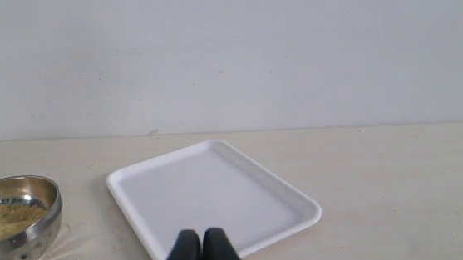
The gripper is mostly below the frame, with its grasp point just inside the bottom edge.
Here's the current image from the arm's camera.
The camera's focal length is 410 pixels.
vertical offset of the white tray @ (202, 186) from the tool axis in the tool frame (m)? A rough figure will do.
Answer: down by 0.17m
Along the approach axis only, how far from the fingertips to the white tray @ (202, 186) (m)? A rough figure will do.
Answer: 0.40m
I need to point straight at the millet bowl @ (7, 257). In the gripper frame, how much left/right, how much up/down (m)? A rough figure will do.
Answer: left by 0.19m, down by 0.17m
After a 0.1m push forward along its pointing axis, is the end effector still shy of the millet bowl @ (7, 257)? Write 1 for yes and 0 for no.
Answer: 1
